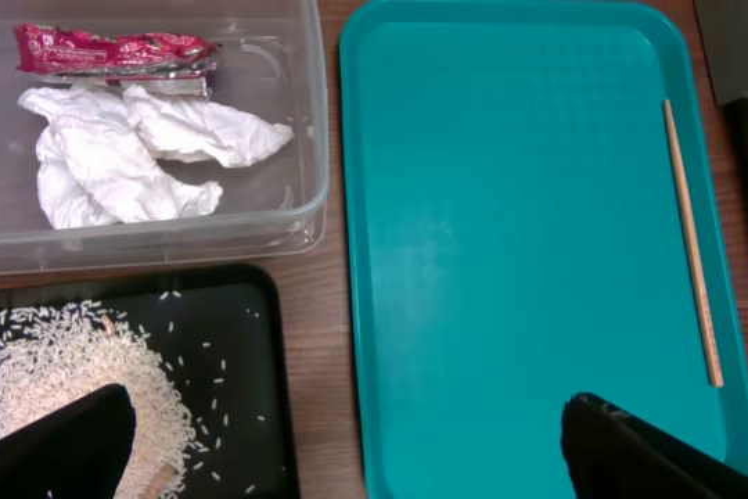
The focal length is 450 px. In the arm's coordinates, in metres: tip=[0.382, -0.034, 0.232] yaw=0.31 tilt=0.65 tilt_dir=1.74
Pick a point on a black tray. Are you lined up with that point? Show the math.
Black tray: pixel (225, 313)
Going straight down, the gripper lands at: (311, 356)
Offset right in the picture ≈ -0.063 m
Offset up in the picture ≈ 0.030 m
Picture right, in the arm's axes = (cos(yaw), sin(yaw)) = (cos(0.31), sin(0.31)) = (0.952, 0.305)
Picture up, in the arm's axes = (-sin(yaw), cos(yaw)) = (-0.305, 0.952)
Move = offset right × picture right + offset up × picture up = -0.063 × (0.952, 0.305) + 0.030 × (-0.305, 0.952) = (-0.069, 0.009) m
Target = tip + move = (0.382, -0.034) + (-0.069, 0.009) = (0.313, -0.025) m
Distance to move = √((-0.069)² + 0.009²) = 0.070 m
Lined up (within 0.02 m)? 0.070 ≥ 0.02, so no
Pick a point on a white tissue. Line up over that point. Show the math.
White tissue: pixel (190, 129)
Going straight down, the gripper lands at: (311, 356)
Offset right in the picture ≈ -0.086 m
Offset up in the picture ≈ 0.148 m
Picture right, in the arm's axes = (cos(yaw), sin(yaw)) = (cos(0.31), sin(0.31)) = (0.952, 0.305)
Picture up, in the arm's axes = (-sin(yaw), cos(yaw)) = (-0.305, 0.952)
Move = offset right × picture right + offset up × picture up = -0.086 × (0.952, 0.305) + 0.148 × (-0.305, 0.952) = (-0.127, 0.115) m
Target = tip + move = (0.382, -0.034) + (-0.127, 0.115) = (0.255, 0.081) m
Distance to move = √((-0.127)² + 0.115²) = 0.171 m
Lined up before moving (within 0.02 m)? 0.171 ≥ 0.02, so no
